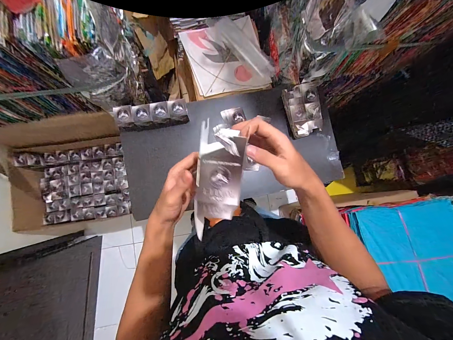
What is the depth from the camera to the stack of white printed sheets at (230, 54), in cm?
90.0
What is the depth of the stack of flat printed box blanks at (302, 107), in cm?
73.0
